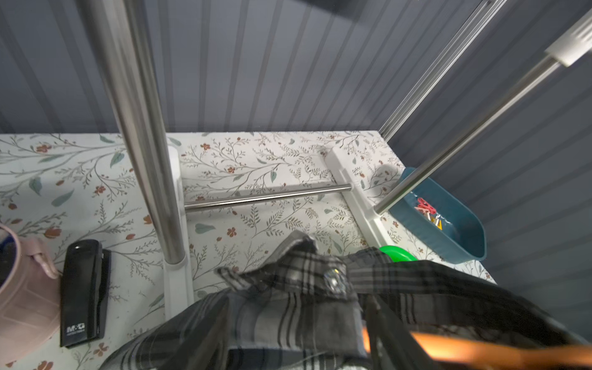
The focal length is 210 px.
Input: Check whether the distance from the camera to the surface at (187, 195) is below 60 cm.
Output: Yep
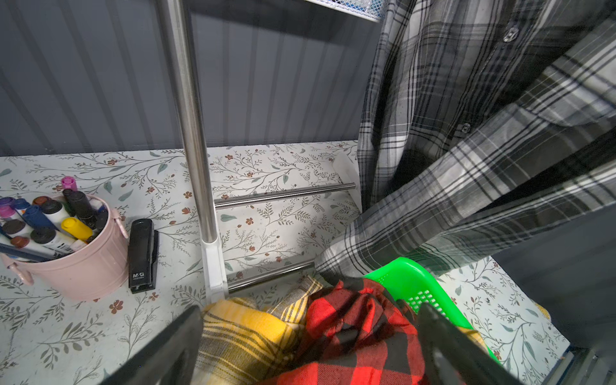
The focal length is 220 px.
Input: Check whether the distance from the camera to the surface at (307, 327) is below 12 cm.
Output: Nope
